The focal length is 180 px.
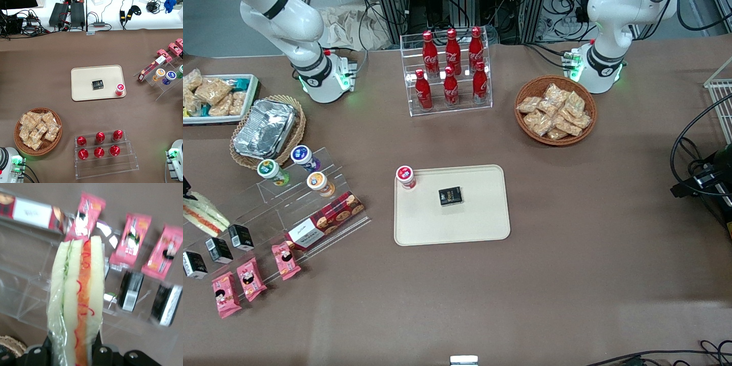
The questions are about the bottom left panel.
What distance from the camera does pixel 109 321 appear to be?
472mm

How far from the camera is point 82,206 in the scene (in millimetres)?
386

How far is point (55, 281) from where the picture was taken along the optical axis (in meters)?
0.15

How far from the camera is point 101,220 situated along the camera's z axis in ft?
1.49

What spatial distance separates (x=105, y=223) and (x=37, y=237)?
18.0cm

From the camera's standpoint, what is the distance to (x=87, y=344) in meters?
0.12

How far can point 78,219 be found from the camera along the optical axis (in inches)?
15.26

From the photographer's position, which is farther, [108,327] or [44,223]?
[108,327]

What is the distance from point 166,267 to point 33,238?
0.33 metres

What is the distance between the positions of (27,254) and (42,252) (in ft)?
0.14

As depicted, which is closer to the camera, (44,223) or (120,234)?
(44,223)

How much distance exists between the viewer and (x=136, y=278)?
1.045 ft

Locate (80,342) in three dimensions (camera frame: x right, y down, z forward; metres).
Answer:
(-0.008, 0.048, 0.122)

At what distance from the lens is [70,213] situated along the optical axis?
450 mm

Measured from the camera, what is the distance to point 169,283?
0.47m

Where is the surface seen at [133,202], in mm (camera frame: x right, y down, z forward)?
(107, -186, 450)

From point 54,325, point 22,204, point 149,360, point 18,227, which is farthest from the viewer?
point 18,227

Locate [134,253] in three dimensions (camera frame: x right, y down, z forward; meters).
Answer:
(0.096, -0.048, 0.391)

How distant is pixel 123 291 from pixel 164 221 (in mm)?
244

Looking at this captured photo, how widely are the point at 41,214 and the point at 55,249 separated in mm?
127

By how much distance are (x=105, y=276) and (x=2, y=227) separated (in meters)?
0.32

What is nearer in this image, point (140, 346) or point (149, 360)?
point (149, 360)

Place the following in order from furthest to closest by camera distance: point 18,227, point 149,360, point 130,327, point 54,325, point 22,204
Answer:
point 130,327, point 18,227, point 22,204, point 54,325, point 149,360
